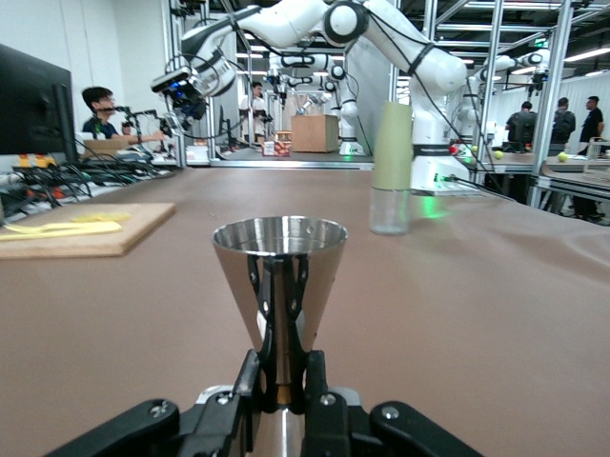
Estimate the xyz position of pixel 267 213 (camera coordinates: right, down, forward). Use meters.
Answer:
(-0.094, -0.043, 0.845)

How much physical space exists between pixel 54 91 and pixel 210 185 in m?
0.623

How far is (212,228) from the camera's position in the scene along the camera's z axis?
28.06 inches

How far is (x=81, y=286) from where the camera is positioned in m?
0.439

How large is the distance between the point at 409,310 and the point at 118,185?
1216mm

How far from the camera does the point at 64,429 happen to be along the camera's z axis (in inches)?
8.97

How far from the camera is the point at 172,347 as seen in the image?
31.6 cm

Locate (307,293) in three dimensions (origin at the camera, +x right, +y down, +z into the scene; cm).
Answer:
(0.0, 1.9, 11.3)

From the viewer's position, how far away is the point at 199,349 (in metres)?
0.315

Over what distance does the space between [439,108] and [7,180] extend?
1267 mm

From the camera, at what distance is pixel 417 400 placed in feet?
0.845

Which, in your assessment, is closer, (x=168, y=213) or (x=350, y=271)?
(x=350, y=271)

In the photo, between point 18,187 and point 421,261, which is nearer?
point 421,261

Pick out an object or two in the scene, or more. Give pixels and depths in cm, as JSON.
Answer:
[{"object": "steel jigger", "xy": [278, 276], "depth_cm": 10.7}]

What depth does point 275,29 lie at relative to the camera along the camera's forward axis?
0.968 metres

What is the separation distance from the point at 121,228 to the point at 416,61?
917mm

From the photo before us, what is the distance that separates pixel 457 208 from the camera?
925mm

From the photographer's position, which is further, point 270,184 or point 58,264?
point 270,184
